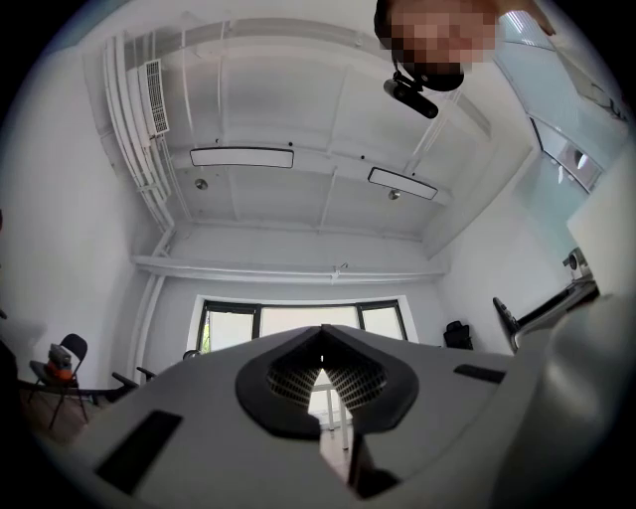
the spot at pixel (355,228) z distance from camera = 310 cm
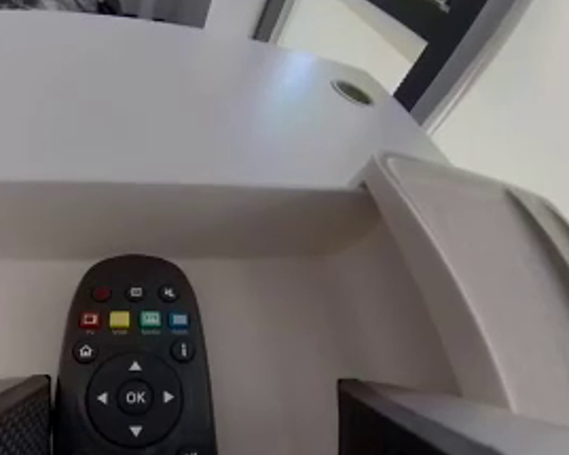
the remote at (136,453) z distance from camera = 8 cm
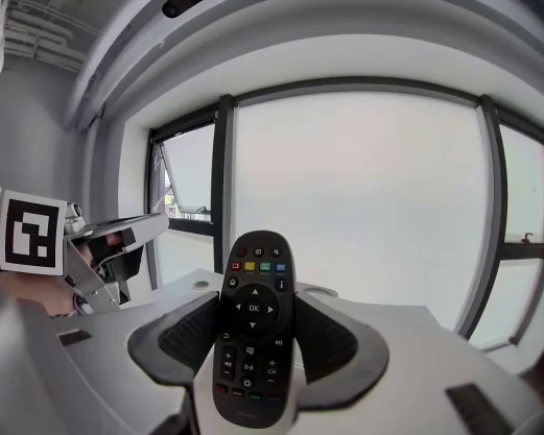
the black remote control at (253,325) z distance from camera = 9 cm
